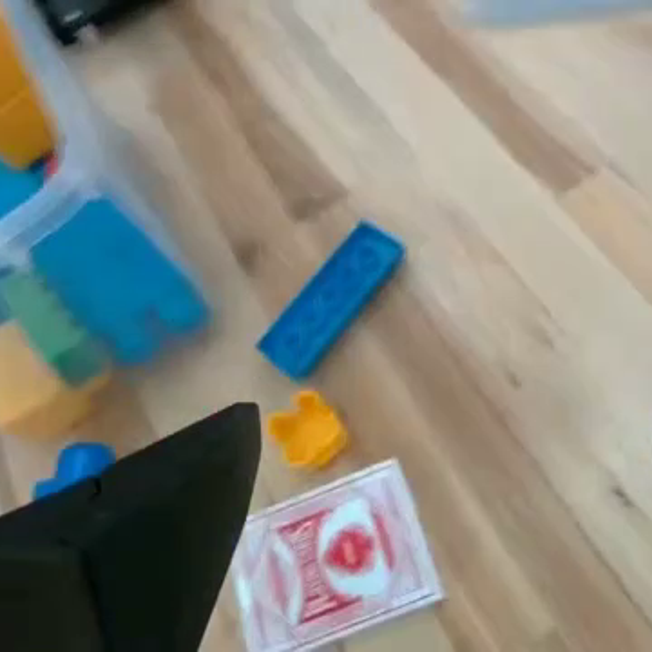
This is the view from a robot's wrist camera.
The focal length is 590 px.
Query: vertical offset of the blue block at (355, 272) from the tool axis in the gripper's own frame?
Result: 3.2 centimetres down
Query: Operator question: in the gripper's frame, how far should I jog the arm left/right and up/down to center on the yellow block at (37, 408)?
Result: 21.1 centimetres left, 9.6 centimetres down
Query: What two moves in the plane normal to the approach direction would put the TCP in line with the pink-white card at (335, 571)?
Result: 4.3 centimetres left, 14.2 centimetres down
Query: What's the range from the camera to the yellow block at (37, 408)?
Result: 31.7 centimetres
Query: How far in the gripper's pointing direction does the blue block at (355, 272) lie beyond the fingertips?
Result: 22.9 centimetres
